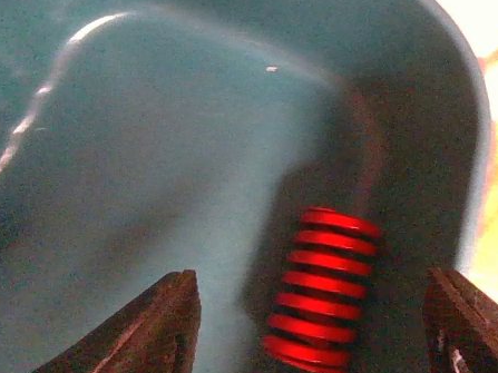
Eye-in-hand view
**What's the camera depth reading for the large red spring @ column 320, row 293, in meters?**
0.148 m

**the large red spring @ column 320, row 293 how wide
(in meters)**
0.030 m

**Estimate the physical length of the large red spring @ column 320, row 293 from the picture. (in meters)**
0.053 m

**From the camera, how far is the teal tray @ column 166, row 88, in meters?**
0.176 m

